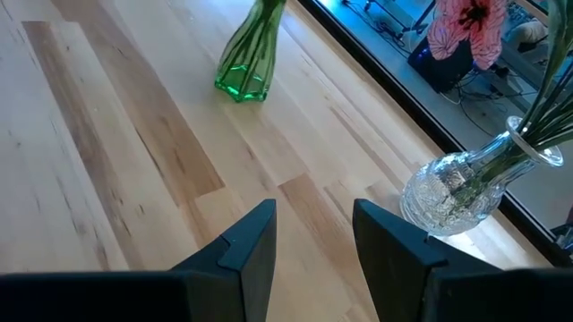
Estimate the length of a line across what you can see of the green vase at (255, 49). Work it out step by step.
Real size ≈ 5.0 cm
Endpoints: (226, 45), (275, 53)
Apparent size = √((275 − 226)² + (53 − 45)²) = 50 px
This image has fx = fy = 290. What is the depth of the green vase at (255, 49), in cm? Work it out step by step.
Depth = focal length × real size / apparent size = 290 × 5.0 / 50 = 29.0 cm
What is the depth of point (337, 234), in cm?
26.2
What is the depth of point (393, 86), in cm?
45.4
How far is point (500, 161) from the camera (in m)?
0.23
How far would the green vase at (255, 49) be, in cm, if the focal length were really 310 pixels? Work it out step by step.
Depth = focal length × real size / apparent size = 310 × 5.0 / 50 = 31.0 cm
